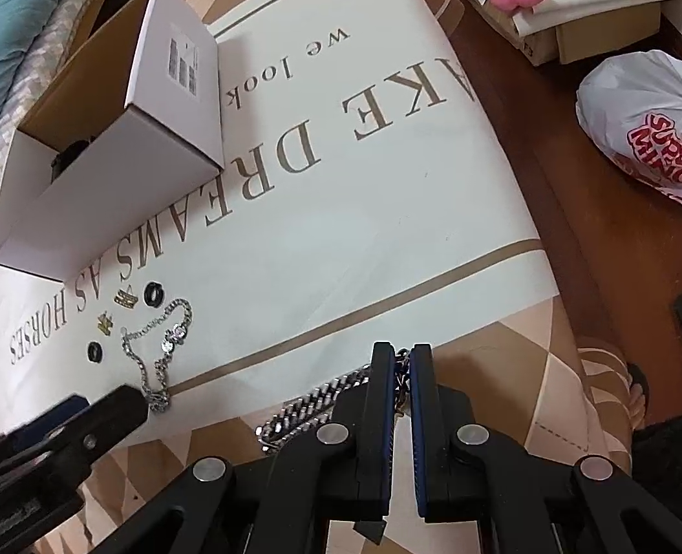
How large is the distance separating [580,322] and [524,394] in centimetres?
46.1

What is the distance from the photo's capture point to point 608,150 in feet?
1.463

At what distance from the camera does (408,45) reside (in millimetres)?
176

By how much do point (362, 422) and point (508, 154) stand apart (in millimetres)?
609

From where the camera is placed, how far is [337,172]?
17.5cm

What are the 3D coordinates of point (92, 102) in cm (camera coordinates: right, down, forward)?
(-19.8, -12.8, 24.3)

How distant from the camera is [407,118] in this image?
16.7 centimetres

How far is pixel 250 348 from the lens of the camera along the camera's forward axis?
0.577 feet

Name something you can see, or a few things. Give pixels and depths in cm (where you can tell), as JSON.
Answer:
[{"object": "white plastic bag", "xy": [670, 138], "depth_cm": 32.2}, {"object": "thick silver chain", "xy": [308, 412]}]

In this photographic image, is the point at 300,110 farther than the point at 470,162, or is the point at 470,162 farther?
the point at 300,110

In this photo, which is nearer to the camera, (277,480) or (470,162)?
(277,480)

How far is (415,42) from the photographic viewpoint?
174 mm

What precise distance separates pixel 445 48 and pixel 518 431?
17.9 centimetres

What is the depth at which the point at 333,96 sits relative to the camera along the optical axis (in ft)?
0.611

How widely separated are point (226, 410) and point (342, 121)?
5.77 inches

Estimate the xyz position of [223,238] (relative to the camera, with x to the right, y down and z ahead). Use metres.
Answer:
(-0.059, -0.018, 0.194)

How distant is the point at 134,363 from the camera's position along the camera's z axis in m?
0.207

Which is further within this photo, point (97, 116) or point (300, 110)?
point (97, 116)
